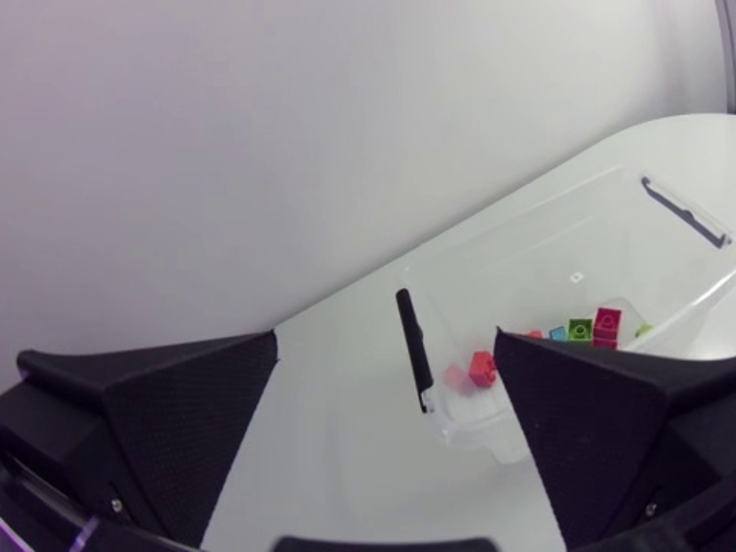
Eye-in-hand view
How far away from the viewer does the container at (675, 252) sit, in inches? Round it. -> Depth: 10 inches.
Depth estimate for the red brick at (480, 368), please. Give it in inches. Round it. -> Approximately 15 inches.
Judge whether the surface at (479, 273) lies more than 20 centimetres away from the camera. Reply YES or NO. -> YES
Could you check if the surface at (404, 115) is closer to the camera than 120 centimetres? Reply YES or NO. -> YES
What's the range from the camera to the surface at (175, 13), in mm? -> Estimated at 337 millimetres.
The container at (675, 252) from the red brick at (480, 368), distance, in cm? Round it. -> Just about 26 centimetres.
